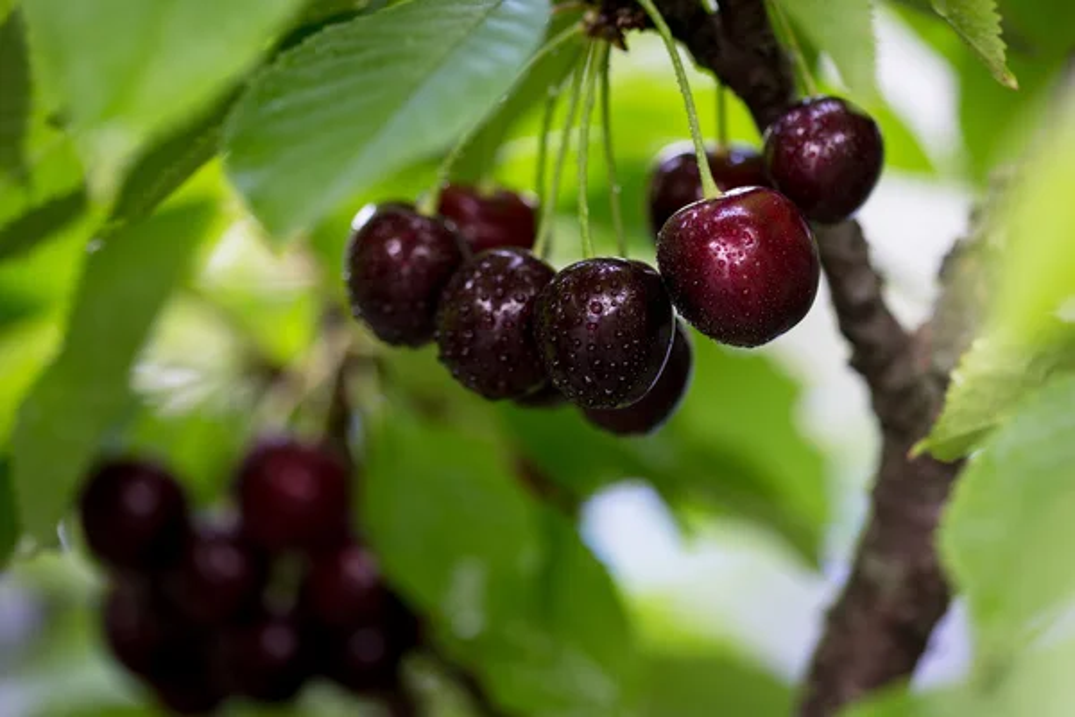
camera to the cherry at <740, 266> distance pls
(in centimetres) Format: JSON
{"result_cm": 28.5}
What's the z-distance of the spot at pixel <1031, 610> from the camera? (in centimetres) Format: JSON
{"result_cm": 23.4}
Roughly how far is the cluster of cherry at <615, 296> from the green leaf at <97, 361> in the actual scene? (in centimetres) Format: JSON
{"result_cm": 14.5}
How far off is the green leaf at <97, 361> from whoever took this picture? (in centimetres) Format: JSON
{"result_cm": 40.1}
